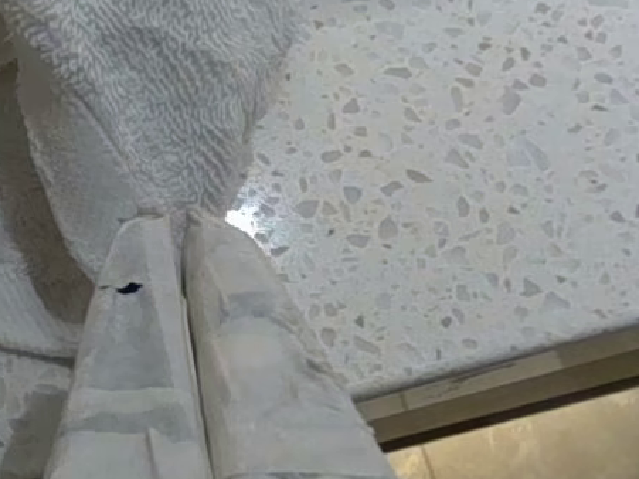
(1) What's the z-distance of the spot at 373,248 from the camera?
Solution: ~192 millimetres
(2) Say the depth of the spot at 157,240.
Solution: ~135 millimetres
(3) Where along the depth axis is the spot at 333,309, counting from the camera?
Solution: ~185 millimetres
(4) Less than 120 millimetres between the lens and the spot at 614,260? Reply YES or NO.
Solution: NO
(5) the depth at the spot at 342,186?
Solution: ~196 millimetres
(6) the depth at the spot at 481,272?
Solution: ~194 millimetres
